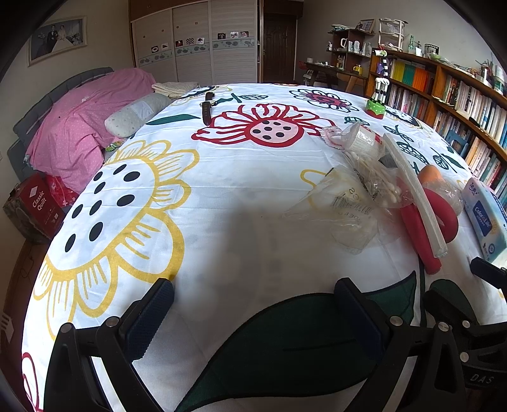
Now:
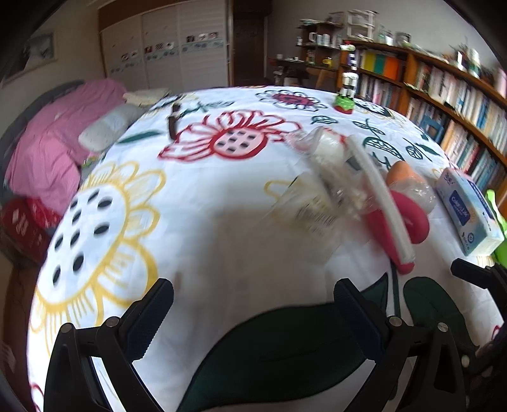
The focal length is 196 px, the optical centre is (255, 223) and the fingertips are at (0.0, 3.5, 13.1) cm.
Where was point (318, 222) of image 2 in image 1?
[355, 210]
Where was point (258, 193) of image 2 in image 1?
[293, 179]
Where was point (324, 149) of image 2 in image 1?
[360, 145]
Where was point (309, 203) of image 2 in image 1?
[345, 193]
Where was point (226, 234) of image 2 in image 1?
[260, 215]
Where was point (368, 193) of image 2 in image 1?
[402, 188]
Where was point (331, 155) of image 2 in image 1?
[366, 151]
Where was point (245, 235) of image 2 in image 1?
[280, 217]
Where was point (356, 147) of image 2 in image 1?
[391, 145]
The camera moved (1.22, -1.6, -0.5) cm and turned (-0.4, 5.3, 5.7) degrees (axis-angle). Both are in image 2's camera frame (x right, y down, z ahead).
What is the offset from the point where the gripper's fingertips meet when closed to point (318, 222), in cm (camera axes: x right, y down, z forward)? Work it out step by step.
Same point in image 1: (355, 210)
Lens distortion: small
With the camera's turn undone = (355, 210) rotated by (0.4, -5.3, -5.7) degrees = (331, 201)
Parallax in y = 201 - 222 = -21 px
Pixels from centre = 201 - 223 = -22 px
Depth = (focal length * move down - pixels from centre * move ahead) / parallax = (196 * (-1.6) - (-22) * (-0.5)) / (-21) = (-313.6 - 11) / (-21) = -324.6 / (-21) = 15.5 cm
Right of the camera ≈ 5.2 cm
Down from the camera ≈ -0.1 cm
From the fingertips = (right, down, depth) - fingertips = (5.2, -0.1, 15.5) - (0.0, 3.5, 13.1) = (5.2, -3.6, 2.4) cm
Would the fingertips close on that exact spot? no
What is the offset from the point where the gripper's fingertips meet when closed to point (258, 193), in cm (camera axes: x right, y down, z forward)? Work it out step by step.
Same point in image 1: (293, 179)
Lens distortion: small
With the camera's turn undone = (293, 179) rotated by (0.4, -5.3, -5.7) degrees = (270, 175)
Parallax in y = 175 - 193 = -18 px
Pixels from centre = 175 - 223 = -48 px
Depth = (focal length * move down - pixels from centre * move ahead) / parallax = (196 * (-1.6) - (-48) * (-0.5)) / (-18) = (-313.6 - 24) / (-18) = -337.6 / (-18) = 18.8 cm
Right of the camera = (x - centre x) * depth / focal length = (258 - 255) * 18.8 / 196 = 0.3 cm
Down from the camera = (y - centre y) * depth / focal length = (193 - 223) * 18.8 / 196 = -2.9 cm
From the fingertips = (right, down, depth) - fingertips = (0.3, -2.9, 18.8) - (0.0, 3.5, 13.1) = (0.3, -6.4, 5.7) cm
Would the fingertips close on that exact spot? no
